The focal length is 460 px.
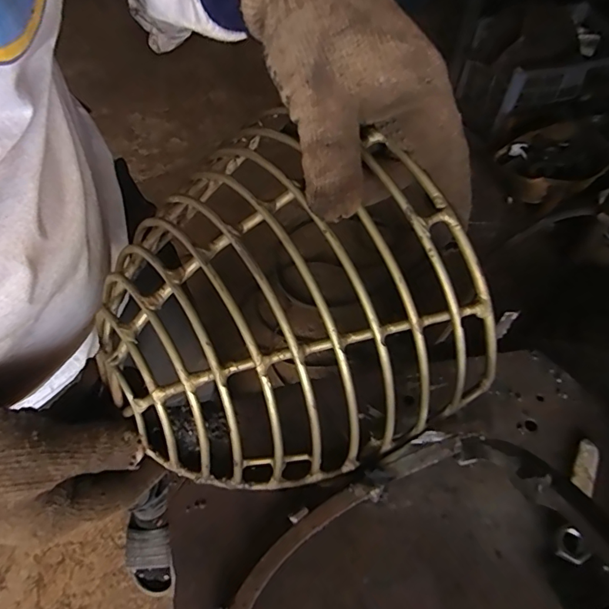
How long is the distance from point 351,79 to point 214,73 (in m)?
1.745

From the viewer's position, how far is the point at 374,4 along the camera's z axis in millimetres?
212

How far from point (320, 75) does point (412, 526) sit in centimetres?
24.8

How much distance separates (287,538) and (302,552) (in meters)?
0.014

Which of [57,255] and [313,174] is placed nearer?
[313,174]

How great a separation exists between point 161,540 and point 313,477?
2.807 feet

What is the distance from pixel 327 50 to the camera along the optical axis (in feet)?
0.687

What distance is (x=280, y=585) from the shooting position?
0.248m

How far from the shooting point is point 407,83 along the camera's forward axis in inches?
8.50

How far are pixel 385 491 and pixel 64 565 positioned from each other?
1.015m

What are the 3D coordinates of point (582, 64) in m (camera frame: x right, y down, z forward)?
(0.868, -0.749, 1.426)

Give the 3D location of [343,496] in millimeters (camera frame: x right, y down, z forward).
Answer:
(22, 111, 264)

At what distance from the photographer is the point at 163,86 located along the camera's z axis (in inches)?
65.66

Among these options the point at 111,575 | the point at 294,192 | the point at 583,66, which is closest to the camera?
the point at 294,192

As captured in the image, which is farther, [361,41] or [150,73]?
[150,73]

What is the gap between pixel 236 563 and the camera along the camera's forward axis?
254 millimetres

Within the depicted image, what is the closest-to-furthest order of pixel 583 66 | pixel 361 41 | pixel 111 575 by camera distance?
pixel 361 41
pixel 111 575
pixel 583 66

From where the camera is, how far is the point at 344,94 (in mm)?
213

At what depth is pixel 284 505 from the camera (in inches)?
10.56

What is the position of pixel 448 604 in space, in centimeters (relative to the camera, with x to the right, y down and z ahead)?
(7.8, 16.3, 24.7)

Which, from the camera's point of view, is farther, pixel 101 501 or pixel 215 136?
pixel 215 136

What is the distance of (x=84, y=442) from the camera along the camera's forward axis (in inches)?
10.06
